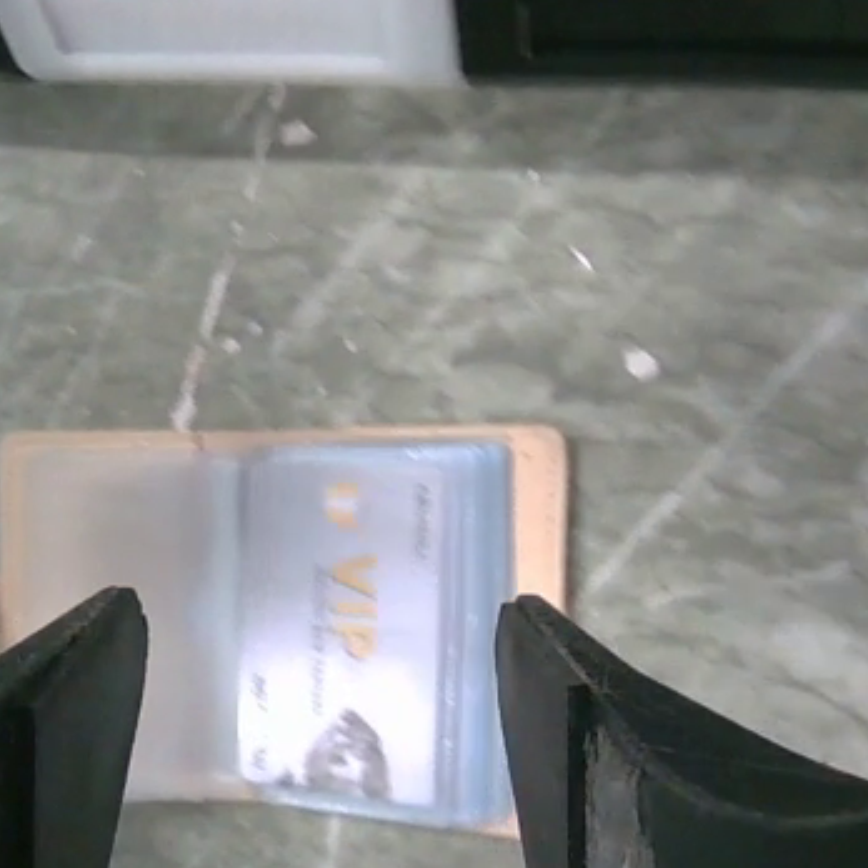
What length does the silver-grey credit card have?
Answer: Roughly 0.091 m
